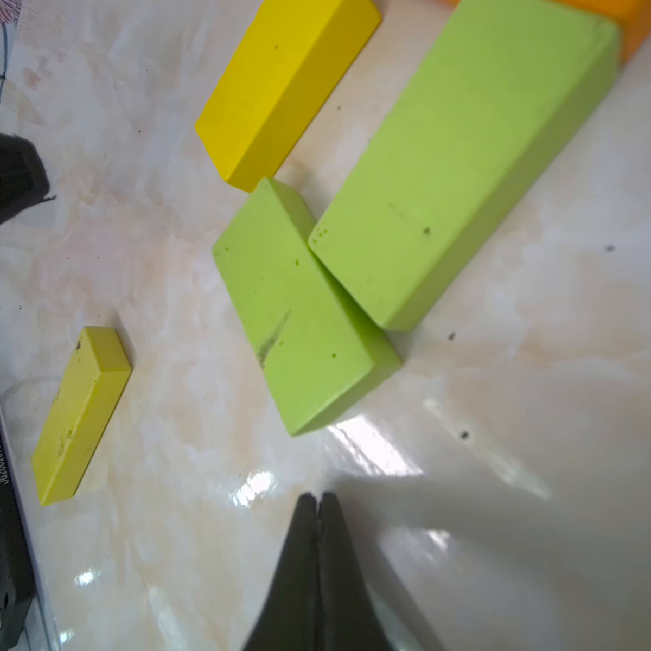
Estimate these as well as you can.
Input: The long yellow bar at (81,414): how long? Roughly is fine.
Output: 4 inches
Input: How far does the long yellow bar at (81,414) lie from the point of view of this shot? Roughly is fine.
Output: 7 inches
